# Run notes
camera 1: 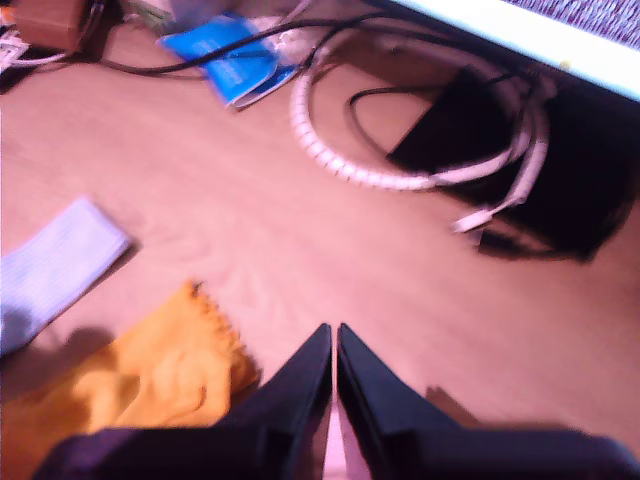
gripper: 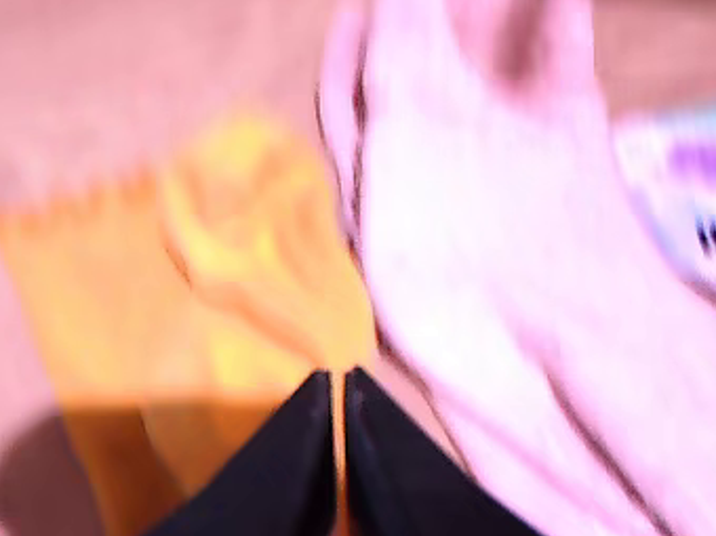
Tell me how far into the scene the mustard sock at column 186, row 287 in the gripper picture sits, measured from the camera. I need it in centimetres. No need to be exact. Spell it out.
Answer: twenty-eight centimetres
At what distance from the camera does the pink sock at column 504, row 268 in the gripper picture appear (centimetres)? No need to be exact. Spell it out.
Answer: thirty centimetres
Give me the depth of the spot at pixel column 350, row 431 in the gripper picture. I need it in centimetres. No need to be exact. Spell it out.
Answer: eleven centimetres
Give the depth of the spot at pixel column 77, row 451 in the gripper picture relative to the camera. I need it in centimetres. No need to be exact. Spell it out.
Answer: twenty-seven centimetres
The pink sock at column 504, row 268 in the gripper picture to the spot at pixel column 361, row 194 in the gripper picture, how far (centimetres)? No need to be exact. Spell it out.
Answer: five centimetres
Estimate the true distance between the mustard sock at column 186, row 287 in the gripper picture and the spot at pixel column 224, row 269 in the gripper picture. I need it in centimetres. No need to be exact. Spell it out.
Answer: two centimetres
